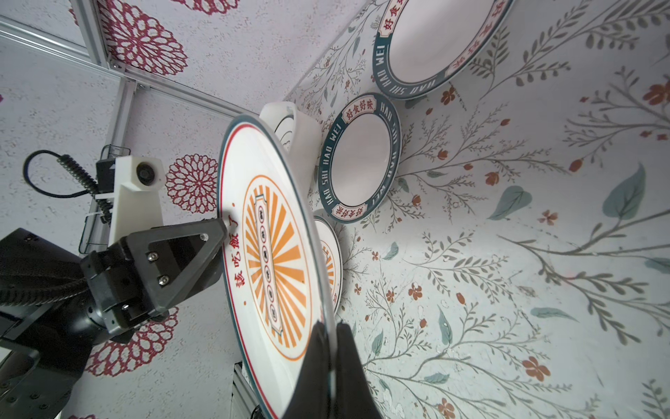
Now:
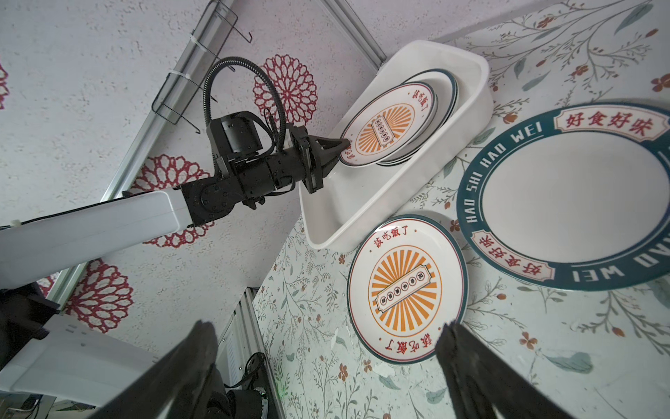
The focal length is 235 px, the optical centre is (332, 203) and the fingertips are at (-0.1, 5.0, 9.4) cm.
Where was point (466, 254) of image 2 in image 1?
[338, 225]
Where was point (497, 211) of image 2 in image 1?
[340, 187]
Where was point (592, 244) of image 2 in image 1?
[373, 171]
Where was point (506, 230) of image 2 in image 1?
[346, 197]
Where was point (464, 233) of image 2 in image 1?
[328, 212]
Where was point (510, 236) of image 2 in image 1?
[348, 199]
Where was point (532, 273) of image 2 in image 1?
[359, 214]
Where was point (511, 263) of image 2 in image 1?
[350, 214]
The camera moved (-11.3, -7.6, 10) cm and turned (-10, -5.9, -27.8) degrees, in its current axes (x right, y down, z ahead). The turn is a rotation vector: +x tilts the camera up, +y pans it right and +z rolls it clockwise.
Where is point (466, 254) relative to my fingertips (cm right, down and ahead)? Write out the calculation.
In image 1: (338, 225)
Lens distortion: small
Without the rotation = (338, 225) rotated by (10, 5.9, 27.8) degrees = (360, 192)
Disparity in x = 360 - 466 = -106 px
Pixels from centre = 360 - 332 = 28 px
Depth = (focal length * move right - pixels from centre * move ahead) / disparity = (235 * (-11.3) - 28 * 10) / (-106) = (-2655.5 - 280) / (-106) = -2935.5 / (-106) = 27.7 cm
Right of the camera ≈ 15.8 cm
Down from the camera ≈ 5.6 cm
From the fingertips = (right, down, depth) - fingertips = (15.8, 5.6, 27.7) - (-0.1, 5.0, 9.4) = (15.9, 0.6, 18.3) cm
Between the fingers? no
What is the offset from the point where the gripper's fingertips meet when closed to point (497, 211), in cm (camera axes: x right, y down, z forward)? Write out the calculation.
In image 1: (340, 187)
Lens distortion: small
Without the rotation = (340, 187) rotated by (10, 5.9, 27.8) degrees = (381, 158)
Disparity in x = 381 - 497 = -116 px
Pixels from centre = 381 - 332 = 49 px
Depth = (focal length * move right - pixels from centre * move ahead) / disparity = (235 * (-11.3) - 49 * 10) / (-116) = (-2655.5 - 490) / (-116) = -3145.5 / (-116) = 27.1 cm
Right of the camera = (x - centre x) * depth / focal length = (497 - 332) * 27.1 / 235 = 19.0 cm
Down from the camera = (y - centre y) * depth / focal length = (211 - 203) * 27.1 / 235 = 0.9 cm
From the fingertips = (right, down, depth) - fingertips = (19.0, 0.9, 27.1) - (-0.1, 5.0, 9.4) = (19.1, -4.1, 17.7) cm
Between the fingers? no
